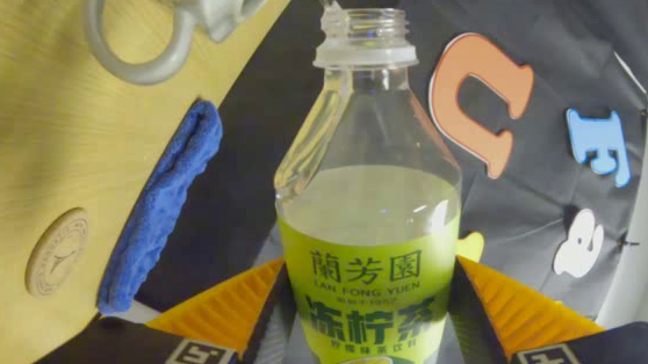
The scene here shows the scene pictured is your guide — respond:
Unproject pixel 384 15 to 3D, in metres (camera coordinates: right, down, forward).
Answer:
(0.018, -0.057, 0.101)

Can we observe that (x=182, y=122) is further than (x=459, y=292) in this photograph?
Yes

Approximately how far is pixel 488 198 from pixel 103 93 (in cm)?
79.3

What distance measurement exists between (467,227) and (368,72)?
29.92 inches

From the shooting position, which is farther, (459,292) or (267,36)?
(267,36)

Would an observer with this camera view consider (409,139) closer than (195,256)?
Yes

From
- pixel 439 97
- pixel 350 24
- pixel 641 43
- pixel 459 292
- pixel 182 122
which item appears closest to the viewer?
pixel 350 24

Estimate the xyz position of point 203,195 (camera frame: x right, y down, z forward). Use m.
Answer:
(-0.207, 0.034, 0.622)

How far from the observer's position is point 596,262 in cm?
98.3

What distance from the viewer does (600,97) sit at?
99.0cm

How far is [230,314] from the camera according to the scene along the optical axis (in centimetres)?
11.0

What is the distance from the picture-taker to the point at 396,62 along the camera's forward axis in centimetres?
10.5

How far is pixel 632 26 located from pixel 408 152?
1.325m

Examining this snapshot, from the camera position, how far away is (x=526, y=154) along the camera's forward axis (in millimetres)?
860

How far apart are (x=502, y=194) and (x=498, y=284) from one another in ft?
2.614

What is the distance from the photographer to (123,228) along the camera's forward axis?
0.580m

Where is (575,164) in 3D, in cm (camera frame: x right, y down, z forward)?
(74.5, -2.1, 93.7)

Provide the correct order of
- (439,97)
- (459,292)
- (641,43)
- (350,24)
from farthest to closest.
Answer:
(641,43)
(439,97)
(459,292)
(350,24)

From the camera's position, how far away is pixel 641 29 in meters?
0.811

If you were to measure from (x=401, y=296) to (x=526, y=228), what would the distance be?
89.1cm

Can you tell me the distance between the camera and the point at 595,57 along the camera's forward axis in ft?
3.055

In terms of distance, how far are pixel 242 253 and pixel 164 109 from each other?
0.308 m

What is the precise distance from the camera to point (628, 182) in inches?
41.62
